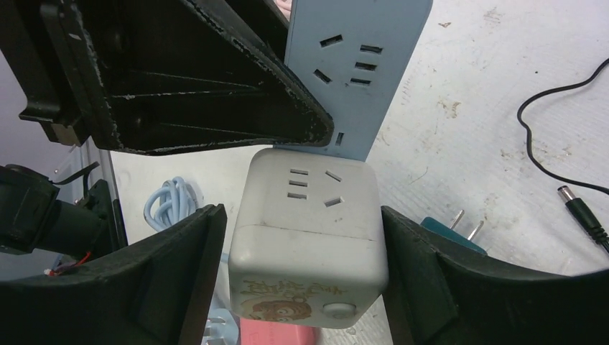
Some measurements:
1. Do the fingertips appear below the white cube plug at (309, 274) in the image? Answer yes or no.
no
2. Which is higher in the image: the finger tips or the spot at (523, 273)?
the finger tips
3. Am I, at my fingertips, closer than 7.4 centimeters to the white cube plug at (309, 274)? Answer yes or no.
yes
